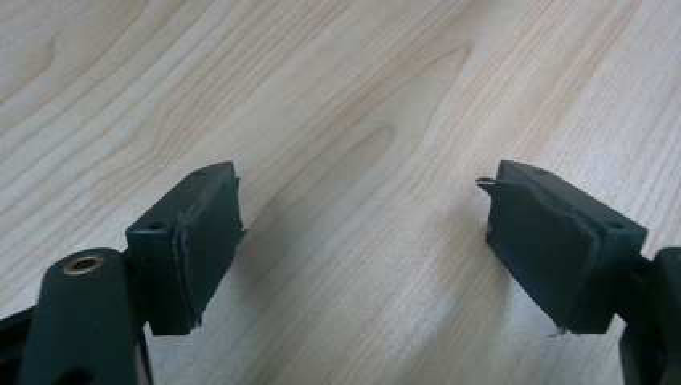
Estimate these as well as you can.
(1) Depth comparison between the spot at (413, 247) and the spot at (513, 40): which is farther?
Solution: The spot at (513, 40)
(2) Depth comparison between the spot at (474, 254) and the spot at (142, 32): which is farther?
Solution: The spot at (142, 32)
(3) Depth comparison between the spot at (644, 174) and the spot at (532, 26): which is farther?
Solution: The spot at (532, 26)
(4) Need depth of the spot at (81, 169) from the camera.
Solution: Approx. 120 mm
